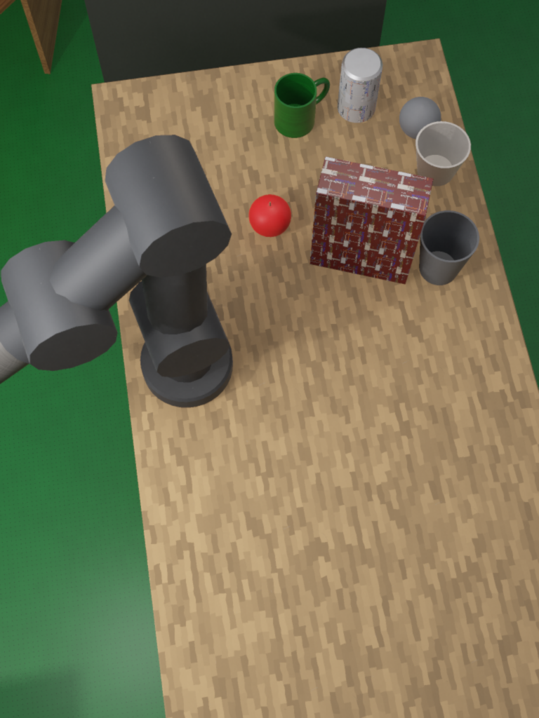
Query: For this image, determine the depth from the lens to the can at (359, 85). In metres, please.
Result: 1.59 meters
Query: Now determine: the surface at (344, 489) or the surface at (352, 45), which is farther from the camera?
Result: the surface at (352, 45)
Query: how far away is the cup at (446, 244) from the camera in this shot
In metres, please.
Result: 1.58 meters
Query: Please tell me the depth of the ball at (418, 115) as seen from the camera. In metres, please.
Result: 1.62 meters
